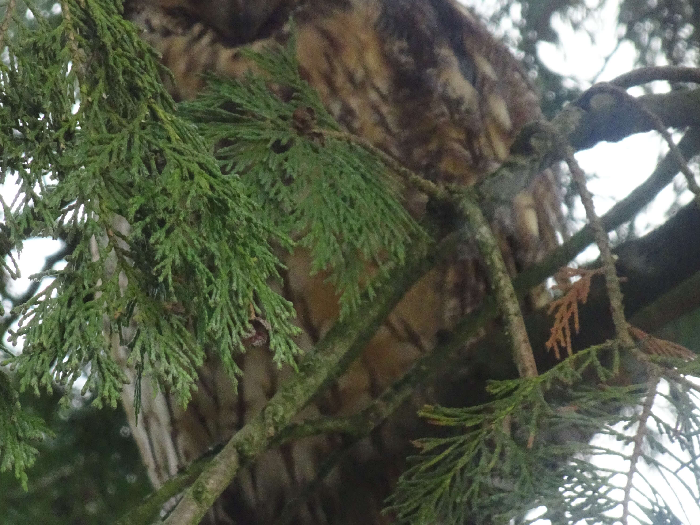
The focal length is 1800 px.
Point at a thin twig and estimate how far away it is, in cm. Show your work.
Position in the image: (598, 238)
Endpoints: (557, 128), (630, 346)
Apparent size = sqrt((630 - 557)**2 + (346 - 128)**2) = 230 px
Real size ~ 6.9 cm
Distance = focal length * real size / apparent size = 1800 * 6.9 / 230 = 54.0 cm
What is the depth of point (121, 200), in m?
0.513
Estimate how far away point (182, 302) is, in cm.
52.7
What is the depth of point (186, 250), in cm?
51.1
